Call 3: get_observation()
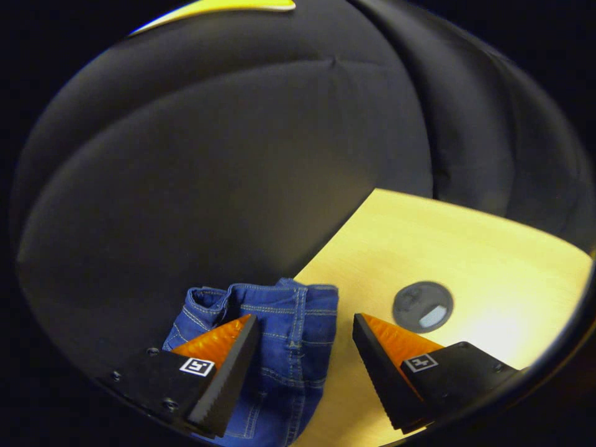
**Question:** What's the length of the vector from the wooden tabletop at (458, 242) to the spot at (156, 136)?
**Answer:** About 12.5 inches.

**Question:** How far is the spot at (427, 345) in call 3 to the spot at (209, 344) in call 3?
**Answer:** About 5.0 inches.

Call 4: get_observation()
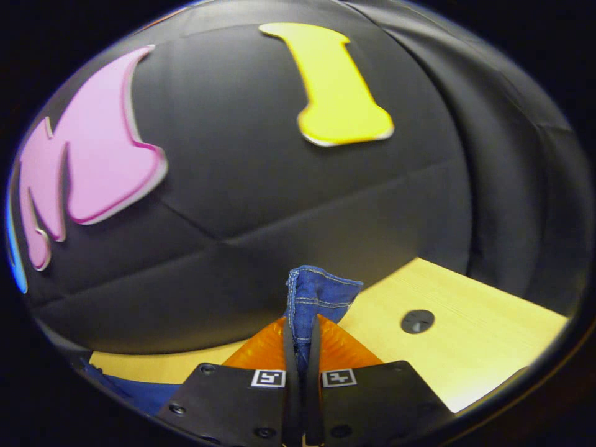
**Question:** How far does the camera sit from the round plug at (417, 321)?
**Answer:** About 11.4 inches.

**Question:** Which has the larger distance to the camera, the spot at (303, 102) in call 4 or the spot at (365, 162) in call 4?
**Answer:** The spot at (365, 162) in call 4.

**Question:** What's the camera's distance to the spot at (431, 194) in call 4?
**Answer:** About 14.7 inches.

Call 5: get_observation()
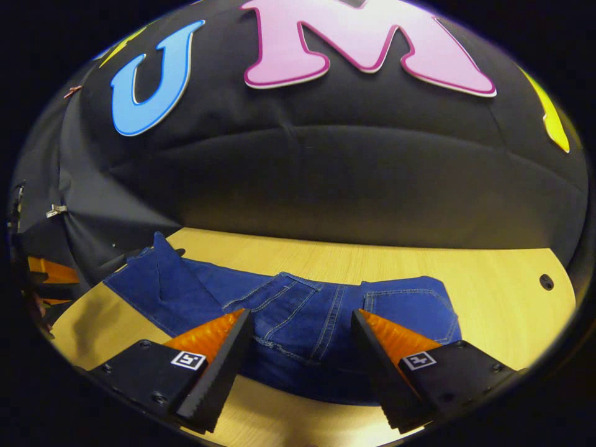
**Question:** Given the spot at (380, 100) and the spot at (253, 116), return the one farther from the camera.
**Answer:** The spot at (253, 116).

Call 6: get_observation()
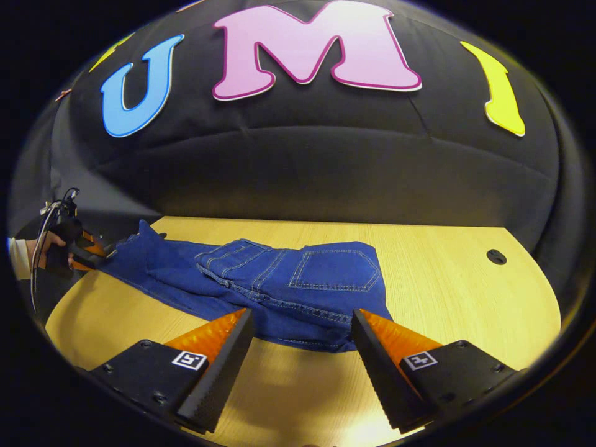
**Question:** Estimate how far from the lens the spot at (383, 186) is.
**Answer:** About 13.8 inches.

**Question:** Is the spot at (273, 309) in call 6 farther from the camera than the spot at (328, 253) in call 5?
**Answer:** No.

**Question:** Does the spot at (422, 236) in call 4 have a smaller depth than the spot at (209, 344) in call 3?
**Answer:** No.

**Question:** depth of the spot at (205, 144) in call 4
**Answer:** About 8.1 inches.

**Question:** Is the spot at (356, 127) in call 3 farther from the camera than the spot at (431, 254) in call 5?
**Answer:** No.

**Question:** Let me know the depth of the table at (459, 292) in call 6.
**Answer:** About 8.4 inches.

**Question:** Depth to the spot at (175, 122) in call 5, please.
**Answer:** About 10.6 inches.

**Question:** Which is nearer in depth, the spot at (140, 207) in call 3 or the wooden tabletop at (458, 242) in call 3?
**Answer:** The spot at (140, 207) in call 3.

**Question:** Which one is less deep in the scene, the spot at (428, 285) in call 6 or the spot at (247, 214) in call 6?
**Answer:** The spot at (428, 285) in call 6.

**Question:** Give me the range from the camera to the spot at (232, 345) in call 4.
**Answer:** About 13.7 inches.

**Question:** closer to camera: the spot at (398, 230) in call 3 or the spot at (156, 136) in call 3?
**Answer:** The spot at (156, 136) in call 3.

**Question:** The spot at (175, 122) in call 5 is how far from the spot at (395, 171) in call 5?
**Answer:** About 15.0 inches.

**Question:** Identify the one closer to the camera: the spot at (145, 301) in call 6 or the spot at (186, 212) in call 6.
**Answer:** The spot at (145, 301) in call 6.

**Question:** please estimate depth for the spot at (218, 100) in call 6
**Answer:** About 10.7 inches.

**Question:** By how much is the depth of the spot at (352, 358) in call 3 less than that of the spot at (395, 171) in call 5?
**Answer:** 4.4 inches.

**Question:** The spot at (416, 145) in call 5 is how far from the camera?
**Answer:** About 8.3 inches.

